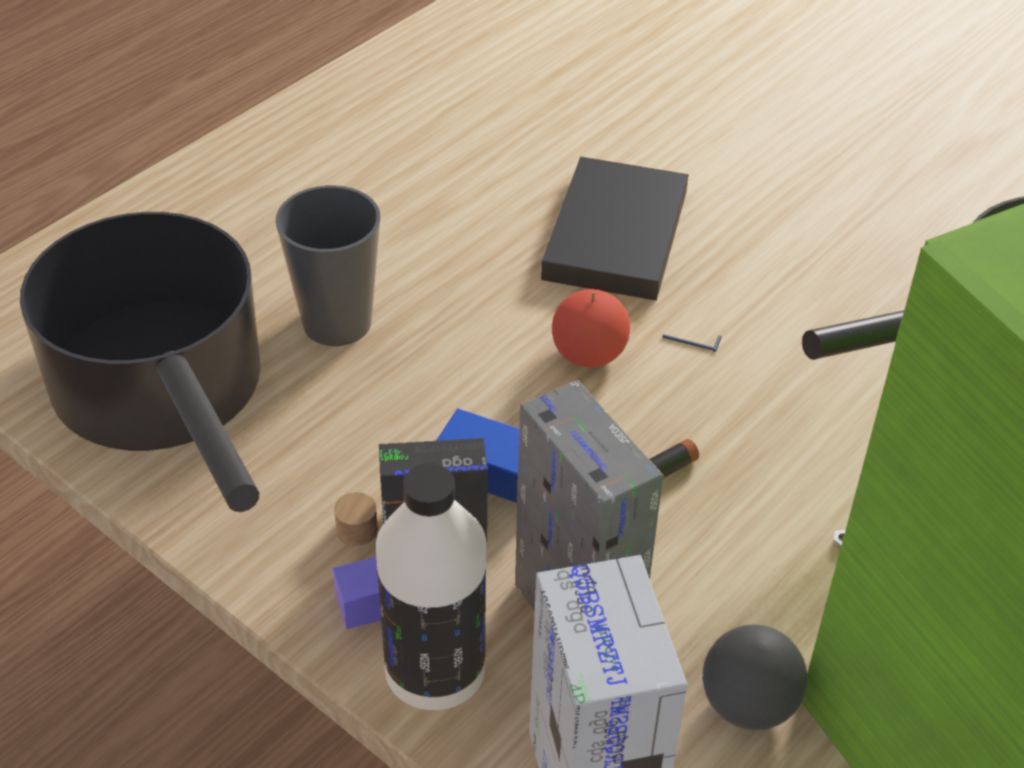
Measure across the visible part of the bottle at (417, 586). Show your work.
True span ≈ 6.4 cm
Edges: (379, 586), (485, 586)
Apparent span = 485 - 379 = 106 px
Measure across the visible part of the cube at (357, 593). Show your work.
True span ≈ 4.2 cm
Edges: (354, 562), (361, 624)
Apparent span = √((361 - 354)² + (624 - 562)²) = 62 px
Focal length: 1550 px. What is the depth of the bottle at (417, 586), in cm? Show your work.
Depth = focal length × true span / apparent span = 1550 × 6.4 / 106 = 93.6 cm
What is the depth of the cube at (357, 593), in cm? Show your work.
Depth = focal length × true span / apparent span = 1550 × 4.2 / 62 = 105.0 cm
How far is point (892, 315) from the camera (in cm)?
111.7
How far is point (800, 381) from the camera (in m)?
1.227
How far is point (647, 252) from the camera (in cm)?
130.0
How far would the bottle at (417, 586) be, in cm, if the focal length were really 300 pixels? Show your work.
Depth = focal length × true span / apparent span = 300 × 6.4 / 106 = 18.1 cm
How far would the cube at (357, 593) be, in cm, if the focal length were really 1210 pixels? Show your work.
Depth = focal length × true span / apparent span = 1210 × 4.2 / 62 = 82.0 cm
